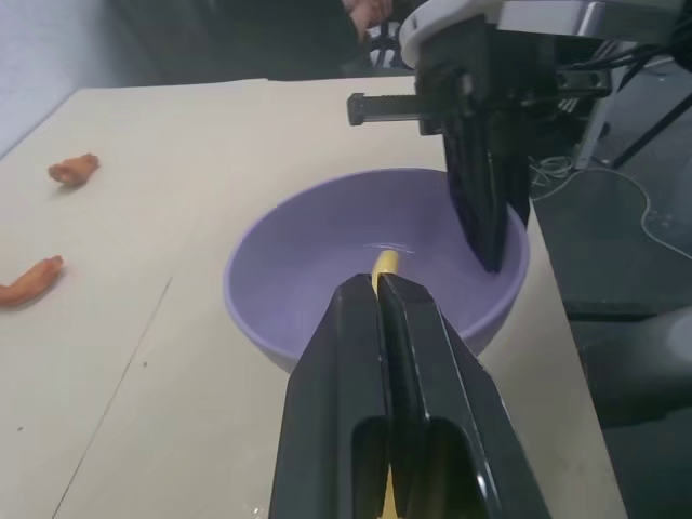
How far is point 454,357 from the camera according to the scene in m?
0.065

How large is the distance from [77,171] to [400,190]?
0.427 m

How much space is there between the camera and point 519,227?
189mm

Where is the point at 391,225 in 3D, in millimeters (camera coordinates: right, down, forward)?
(28, -22, 255)

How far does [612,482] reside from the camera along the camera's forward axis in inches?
9.62

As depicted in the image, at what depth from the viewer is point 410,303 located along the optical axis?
74 mm

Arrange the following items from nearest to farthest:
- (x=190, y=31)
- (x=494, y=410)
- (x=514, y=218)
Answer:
(x=494, y=410) → (x=514, y=218) → (x=190, y=31)

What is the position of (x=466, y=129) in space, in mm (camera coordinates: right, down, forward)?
(53, -58, 184)

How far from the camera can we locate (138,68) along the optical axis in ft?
2.815

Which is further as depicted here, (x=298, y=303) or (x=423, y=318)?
(x=298, y=303)

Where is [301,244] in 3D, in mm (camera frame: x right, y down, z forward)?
(-26, -10, 251)

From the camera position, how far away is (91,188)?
0.569 m

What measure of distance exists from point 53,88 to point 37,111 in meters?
0.068

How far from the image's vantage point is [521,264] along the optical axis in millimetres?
172

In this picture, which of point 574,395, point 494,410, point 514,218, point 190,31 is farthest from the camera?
point 190,31

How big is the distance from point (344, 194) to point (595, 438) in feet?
0.716

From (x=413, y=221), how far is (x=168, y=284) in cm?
25.4

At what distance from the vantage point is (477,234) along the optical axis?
20.9 cm

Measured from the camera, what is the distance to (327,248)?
25.7cm

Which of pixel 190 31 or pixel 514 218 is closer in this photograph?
pixel 514 218

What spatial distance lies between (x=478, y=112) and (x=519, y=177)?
0.126 feet

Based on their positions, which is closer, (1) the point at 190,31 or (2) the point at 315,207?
(2) the point at 315,207

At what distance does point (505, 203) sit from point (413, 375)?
0.501ft
